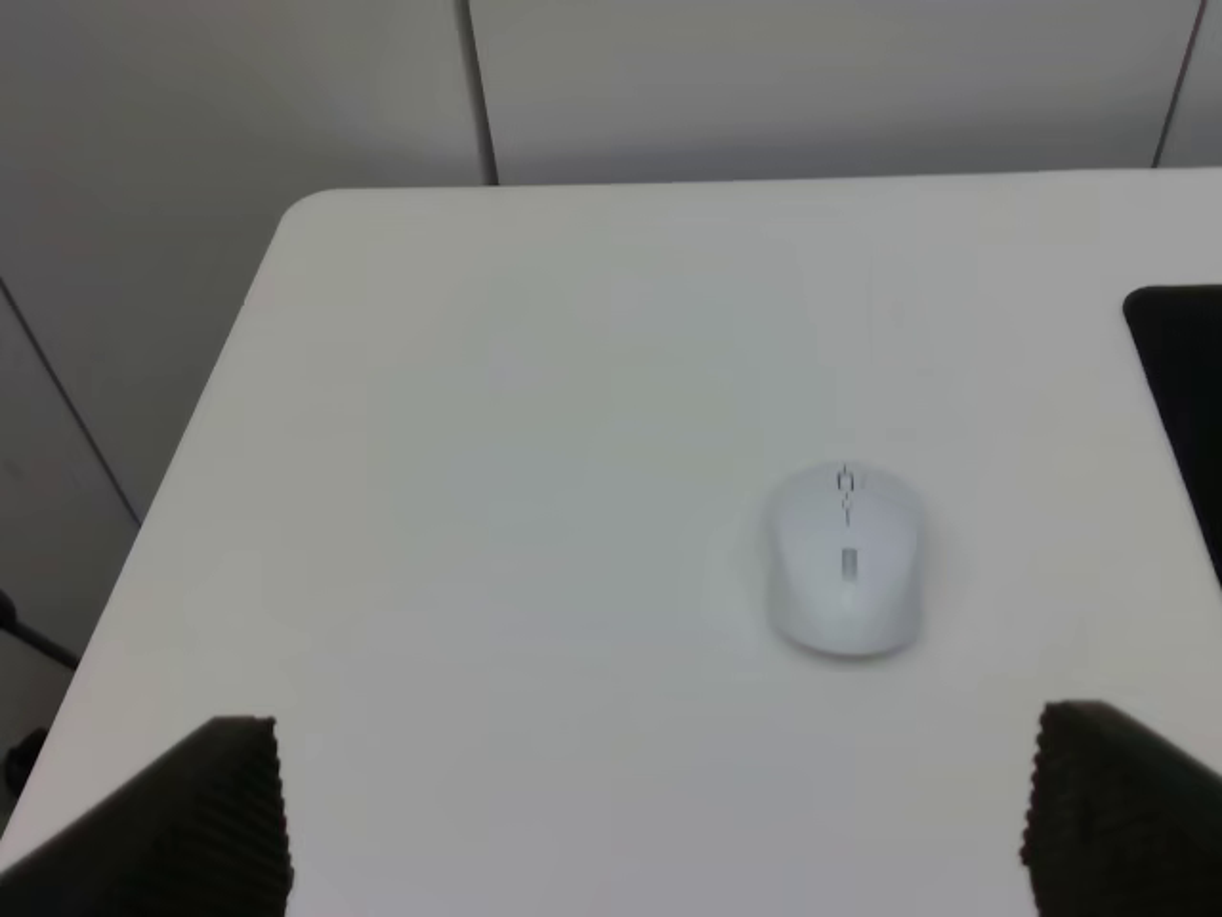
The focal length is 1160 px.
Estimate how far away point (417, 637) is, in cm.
45.2
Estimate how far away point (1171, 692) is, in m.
0.427
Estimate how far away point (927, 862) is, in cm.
38.7
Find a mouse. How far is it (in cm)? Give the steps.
Position in the image: (846, 524)
Edge pixels: (770, 559), (919, 559)
Apparent size = 919 - 770 = 149 px
Actual size ≈ 5.7 cm
Distance = focal length * actual size / apparent size = 1160 * 5.7 / 149 = 44.4 cm
